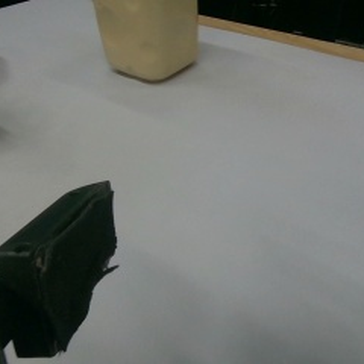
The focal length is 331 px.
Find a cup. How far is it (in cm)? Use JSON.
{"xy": [147, 35], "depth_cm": 30.6}
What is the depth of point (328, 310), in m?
0.165
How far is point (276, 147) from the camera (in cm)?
26.4
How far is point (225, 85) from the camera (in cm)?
34.2
